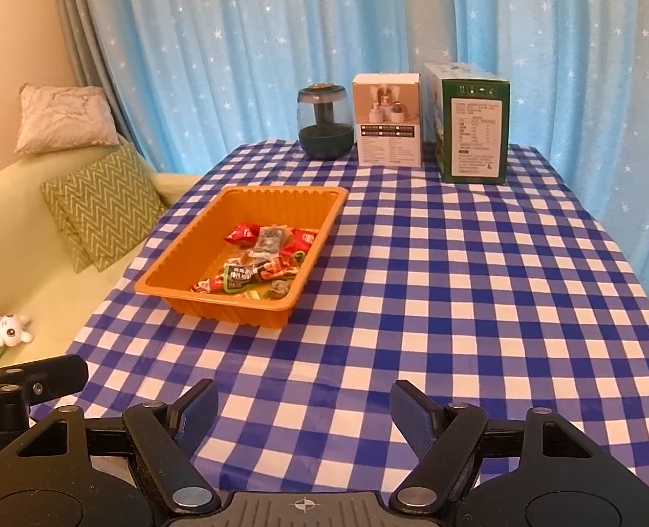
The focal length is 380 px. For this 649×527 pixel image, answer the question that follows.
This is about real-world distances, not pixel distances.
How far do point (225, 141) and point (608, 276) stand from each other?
1252 millimetres

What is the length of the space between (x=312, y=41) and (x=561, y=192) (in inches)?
29.83

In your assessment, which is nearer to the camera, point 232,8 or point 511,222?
point 511,222

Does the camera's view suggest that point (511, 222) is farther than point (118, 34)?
No

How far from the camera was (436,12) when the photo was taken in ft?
2.37

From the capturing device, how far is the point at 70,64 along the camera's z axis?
4.371ft

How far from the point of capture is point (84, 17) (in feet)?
3.69

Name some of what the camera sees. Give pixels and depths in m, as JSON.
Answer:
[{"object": "checked cloth", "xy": [459, 299], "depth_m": 0.451}]

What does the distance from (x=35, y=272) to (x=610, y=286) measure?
1.63 m

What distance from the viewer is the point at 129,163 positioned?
4.310 ft

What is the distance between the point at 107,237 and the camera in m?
1.22

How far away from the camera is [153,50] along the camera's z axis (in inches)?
46.65

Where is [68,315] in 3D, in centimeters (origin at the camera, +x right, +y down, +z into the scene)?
(-81.2, 15.3, 101.9)

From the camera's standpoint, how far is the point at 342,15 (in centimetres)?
87.4

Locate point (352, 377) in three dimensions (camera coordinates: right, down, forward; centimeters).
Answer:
(2.9, 11.5, 37.6)

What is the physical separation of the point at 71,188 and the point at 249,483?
1.29m

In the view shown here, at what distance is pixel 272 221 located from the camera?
24.61 inches

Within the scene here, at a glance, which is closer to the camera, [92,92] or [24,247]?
[24,247]
